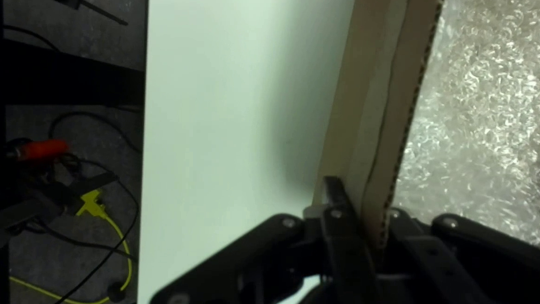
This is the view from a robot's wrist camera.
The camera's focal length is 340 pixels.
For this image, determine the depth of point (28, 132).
~109.3 centimetres
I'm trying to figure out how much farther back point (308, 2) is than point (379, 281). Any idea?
~14.1 centimetres
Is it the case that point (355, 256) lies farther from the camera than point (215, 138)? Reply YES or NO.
NO
